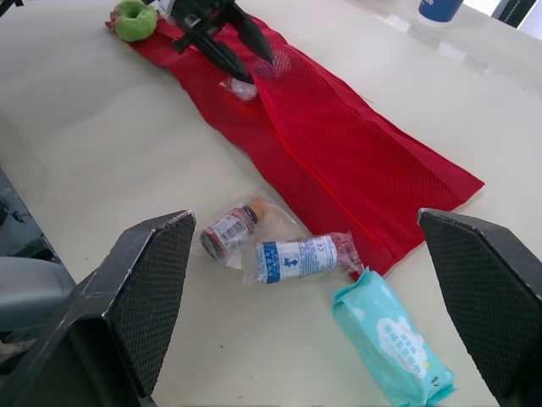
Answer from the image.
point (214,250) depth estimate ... 0.267 meters
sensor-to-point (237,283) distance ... 0.264 meters
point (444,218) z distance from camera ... 0.088 meters
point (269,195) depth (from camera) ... 0.319 meters
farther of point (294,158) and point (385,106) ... point (385,106)
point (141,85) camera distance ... 0.393 meters
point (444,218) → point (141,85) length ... 0.392 meters
